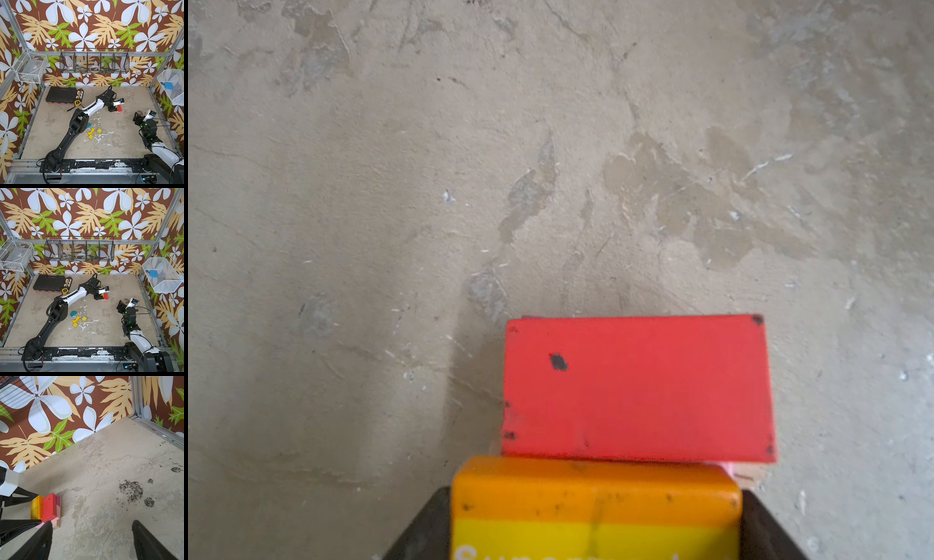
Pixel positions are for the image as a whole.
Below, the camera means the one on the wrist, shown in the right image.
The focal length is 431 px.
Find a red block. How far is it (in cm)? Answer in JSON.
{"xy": [636, 389], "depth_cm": 9.6}
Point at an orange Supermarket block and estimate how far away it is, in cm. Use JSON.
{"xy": [595, 551], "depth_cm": 8.4}
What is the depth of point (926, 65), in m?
0.148
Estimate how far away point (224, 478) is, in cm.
15.6
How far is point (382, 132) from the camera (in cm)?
18.0
